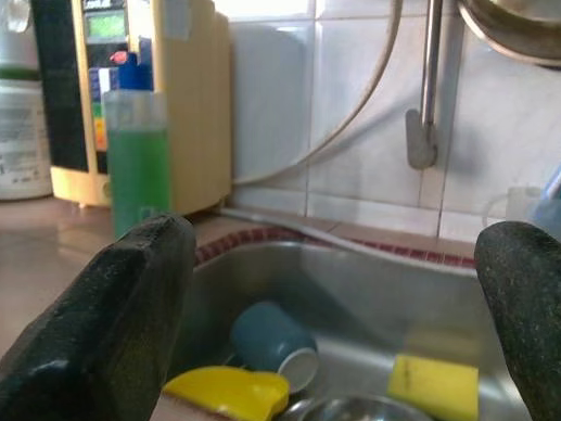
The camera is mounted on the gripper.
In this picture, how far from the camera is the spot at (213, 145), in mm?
That's 617 mm.

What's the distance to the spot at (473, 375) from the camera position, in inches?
19 in from the camera.

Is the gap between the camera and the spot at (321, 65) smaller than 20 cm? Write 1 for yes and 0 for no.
0

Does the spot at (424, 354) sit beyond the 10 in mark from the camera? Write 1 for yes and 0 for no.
1

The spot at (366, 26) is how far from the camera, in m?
0.57 m or so.

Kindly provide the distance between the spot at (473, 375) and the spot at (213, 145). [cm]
Straight line: 44 cm.

